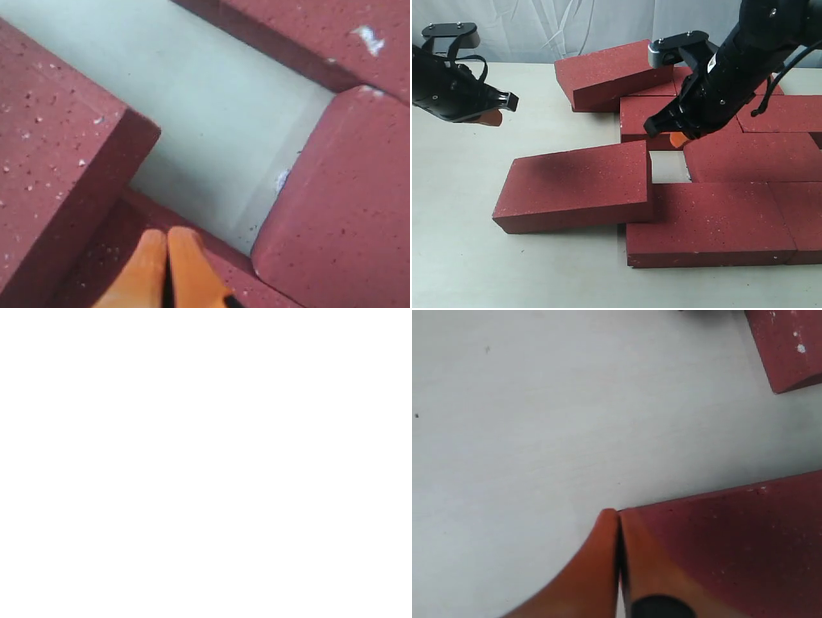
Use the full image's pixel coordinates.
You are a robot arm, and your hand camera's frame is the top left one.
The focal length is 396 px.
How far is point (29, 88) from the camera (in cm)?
16.1
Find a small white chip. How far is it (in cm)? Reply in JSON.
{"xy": [367, 37], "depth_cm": 20.7}
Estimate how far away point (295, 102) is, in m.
0.254
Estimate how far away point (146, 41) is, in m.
0.262
